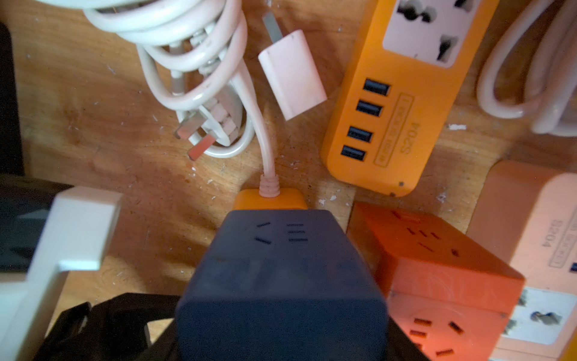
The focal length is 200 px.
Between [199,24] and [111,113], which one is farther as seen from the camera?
[111,113]

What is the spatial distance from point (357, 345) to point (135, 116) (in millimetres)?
173

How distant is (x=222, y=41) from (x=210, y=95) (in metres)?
0.022

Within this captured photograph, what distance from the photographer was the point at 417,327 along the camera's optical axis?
9.3cm

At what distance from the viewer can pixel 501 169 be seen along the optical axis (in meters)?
0.125

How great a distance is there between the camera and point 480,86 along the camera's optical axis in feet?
0.384

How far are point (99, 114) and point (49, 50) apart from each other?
0.159 feet

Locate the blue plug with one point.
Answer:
(281, 265)

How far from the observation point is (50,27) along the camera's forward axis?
135 millimetres

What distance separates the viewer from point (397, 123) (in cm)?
10.2

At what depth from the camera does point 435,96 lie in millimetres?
97

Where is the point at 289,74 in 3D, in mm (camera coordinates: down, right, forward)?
(-49, 4, 105)

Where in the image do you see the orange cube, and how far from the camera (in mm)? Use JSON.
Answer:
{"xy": [436, 265], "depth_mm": 86}

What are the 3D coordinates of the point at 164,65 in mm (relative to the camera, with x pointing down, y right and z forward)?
(-51, -58, 100)

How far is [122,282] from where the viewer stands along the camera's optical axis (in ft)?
0.585

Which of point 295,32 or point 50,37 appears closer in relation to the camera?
point 295,32

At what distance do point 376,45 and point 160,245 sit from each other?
0.195 m

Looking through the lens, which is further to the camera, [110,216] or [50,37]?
[50,37]

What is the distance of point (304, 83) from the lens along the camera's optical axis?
0.106 metres
